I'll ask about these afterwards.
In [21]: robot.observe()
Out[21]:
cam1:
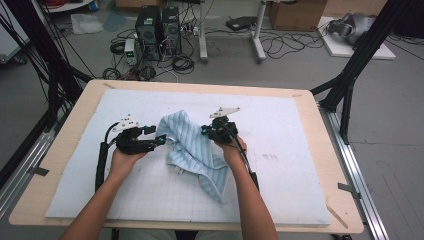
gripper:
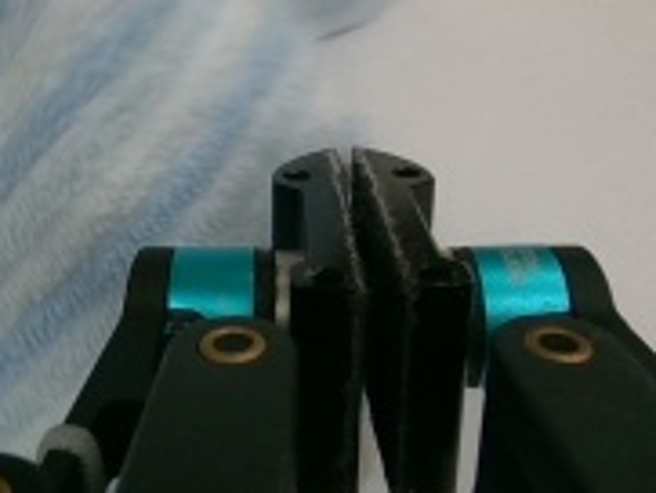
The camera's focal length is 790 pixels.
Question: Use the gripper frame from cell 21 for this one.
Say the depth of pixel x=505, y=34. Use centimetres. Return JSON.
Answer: {"estimate_cm": 20}

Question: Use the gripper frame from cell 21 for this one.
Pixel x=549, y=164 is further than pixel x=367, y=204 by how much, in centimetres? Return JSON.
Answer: {"estimate_cm": 8}

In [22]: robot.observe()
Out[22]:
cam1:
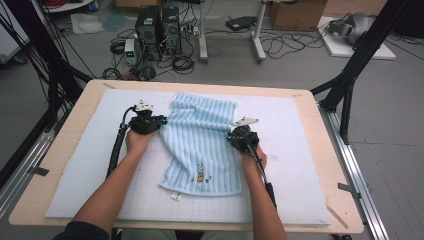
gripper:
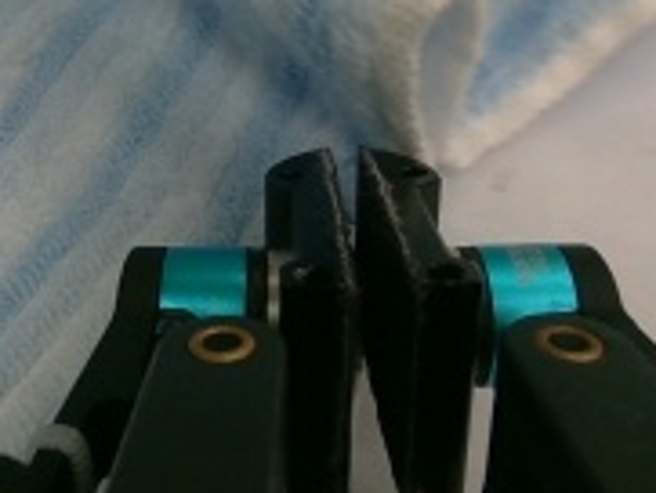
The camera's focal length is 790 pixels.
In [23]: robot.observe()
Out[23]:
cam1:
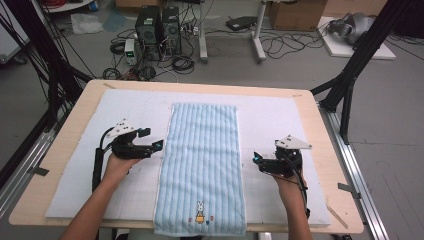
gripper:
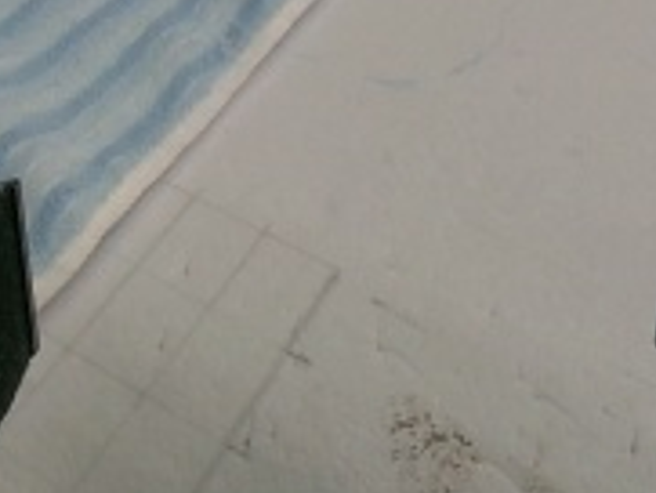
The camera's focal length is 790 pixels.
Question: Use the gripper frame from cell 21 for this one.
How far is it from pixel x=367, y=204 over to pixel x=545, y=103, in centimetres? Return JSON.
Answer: {"estimate_cm": 10}

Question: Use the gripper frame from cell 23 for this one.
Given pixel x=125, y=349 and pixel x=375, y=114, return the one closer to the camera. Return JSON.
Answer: {"estimate": "pixel x=125, y=349"}

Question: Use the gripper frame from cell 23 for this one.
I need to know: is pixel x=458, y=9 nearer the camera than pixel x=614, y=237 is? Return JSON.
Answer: {"estimate": false}

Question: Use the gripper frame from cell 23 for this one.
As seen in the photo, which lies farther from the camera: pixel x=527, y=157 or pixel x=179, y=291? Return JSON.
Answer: {"estimate": "pixel x=527, y=157"}

